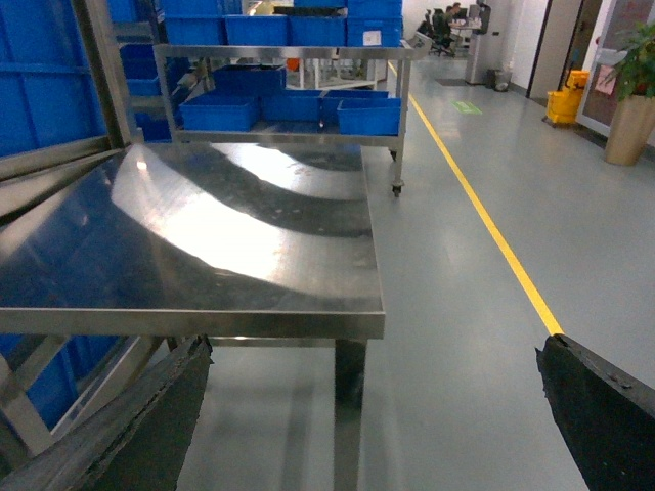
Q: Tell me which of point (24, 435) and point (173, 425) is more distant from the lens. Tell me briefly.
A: Point (24, 435), I'd say.
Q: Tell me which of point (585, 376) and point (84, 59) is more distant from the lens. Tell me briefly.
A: Point (84, 59), I'd say.
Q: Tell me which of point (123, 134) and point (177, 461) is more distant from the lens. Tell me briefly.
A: Point (123, 134), I'd say.
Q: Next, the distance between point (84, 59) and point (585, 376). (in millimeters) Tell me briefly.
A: Around 1122 mm.
